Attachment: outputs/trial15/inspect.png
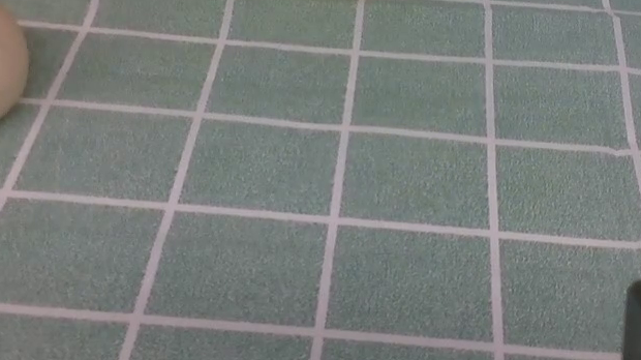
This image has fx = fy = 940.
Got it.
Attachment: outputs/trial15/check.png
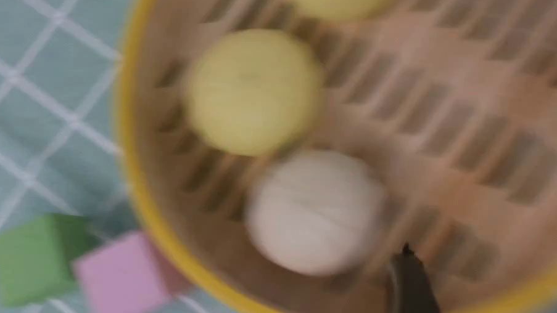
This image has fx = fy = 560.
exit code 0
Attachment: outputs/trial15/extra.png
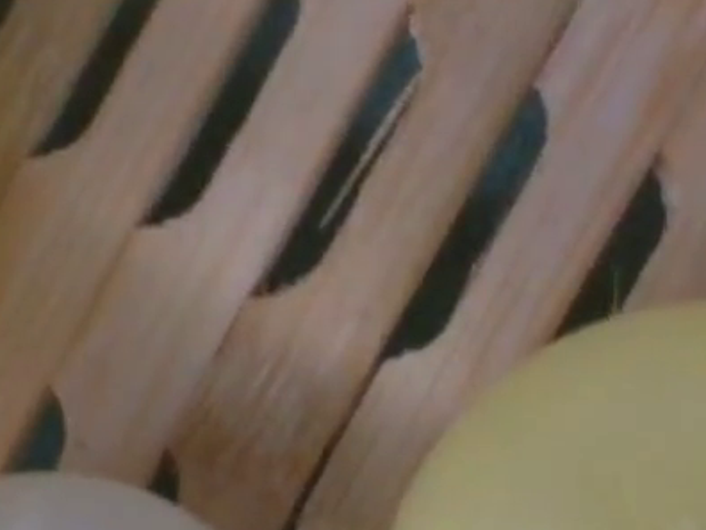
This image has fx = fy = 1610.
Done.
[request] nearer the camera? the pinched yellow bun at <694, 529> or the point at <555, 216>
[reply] pinched yellow bun at <694, 529>
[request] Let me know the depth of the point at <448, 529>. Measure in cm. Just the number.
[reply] 12.8
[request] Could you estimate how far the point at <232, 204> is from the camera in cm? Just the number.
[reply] 16.8
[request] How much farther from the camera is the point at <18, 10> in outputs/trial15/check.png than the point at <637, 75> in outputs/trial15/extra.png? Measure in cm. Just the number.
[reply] 19.1
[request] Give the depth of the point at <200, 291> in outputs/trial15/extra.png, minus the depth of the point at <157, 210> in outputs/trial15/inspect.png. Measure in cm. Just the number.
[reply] -12.5
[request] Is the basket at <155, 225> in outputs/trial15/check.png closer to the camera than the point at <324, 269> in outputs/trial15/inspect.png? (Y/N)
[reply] Y.
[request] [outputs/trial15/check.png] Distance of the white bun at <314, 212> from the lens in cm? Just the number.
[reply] 21.3
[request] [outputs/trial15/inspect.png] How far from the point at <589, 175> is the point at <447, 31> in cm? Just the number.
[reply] 8.5
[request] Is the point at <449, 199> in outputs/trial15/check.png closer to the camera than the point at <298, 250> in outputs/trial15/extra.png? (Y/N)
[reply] N.
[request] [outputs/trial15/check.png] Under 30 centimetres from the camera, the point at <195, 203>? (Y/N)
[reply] Y.
